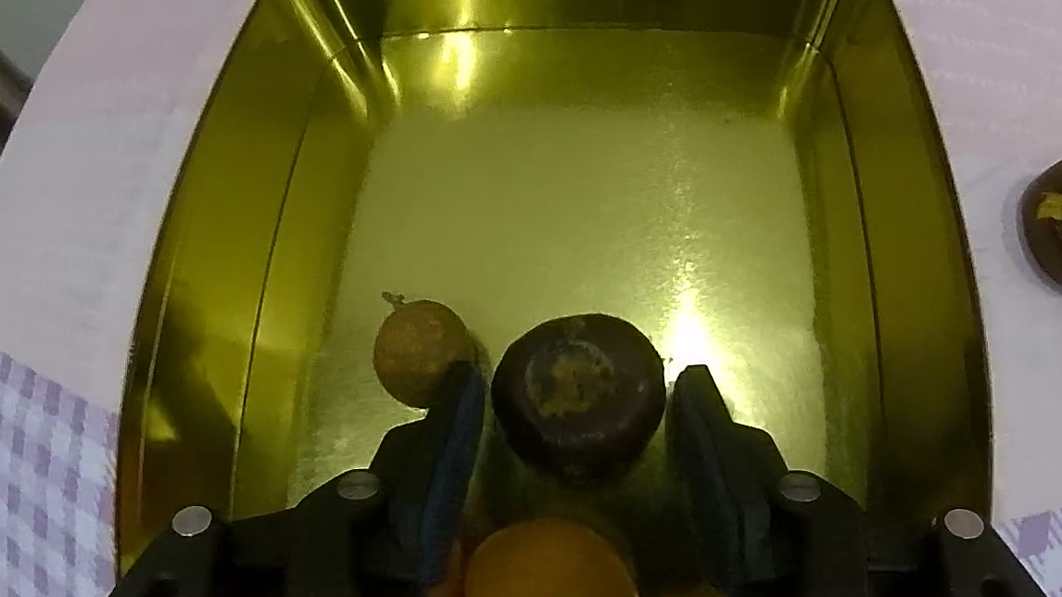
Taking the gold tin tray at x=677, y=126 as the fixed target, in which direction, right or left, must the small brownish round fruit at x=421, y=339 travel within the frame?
right
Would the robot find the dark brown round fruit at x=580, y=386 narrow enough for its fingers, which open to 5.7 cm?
yep
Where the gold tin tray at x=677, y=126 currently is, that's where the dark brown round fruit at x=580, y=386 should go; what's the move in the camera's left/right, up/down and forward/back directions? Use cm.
2.9 cm right, 6.2 cm up, 5.0 cm forward
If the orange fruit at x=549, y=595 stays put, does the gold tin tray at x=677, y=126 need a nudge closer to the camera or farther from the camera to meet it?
closer
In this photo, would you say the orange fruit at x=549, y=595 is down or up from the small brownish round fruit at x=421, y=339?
down
